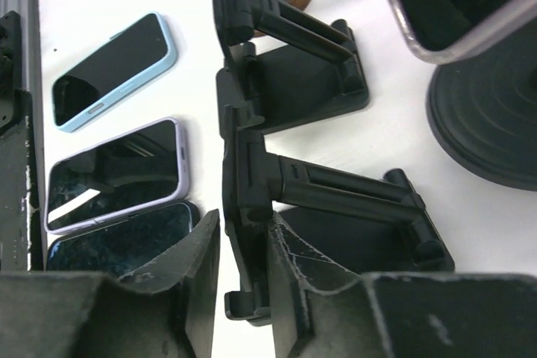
Of the right or left border of the picture, which does the light blue phone at column 136, row 56 sit away from? right
If you read the image row by row starting at the bottom edge, which of the light blue phone at column 136, row 56 or the black phone at column 112, row 249 comes up first? the black phone
Seen from the wrist camera, should the robot steer its gripper right or left to retreat from the black phone at column 112, row 249? right
Which way, left or right, should the black phone at column 112, row 249 be pushed, as seen from the camera, to bring it to the middle of the picture? right
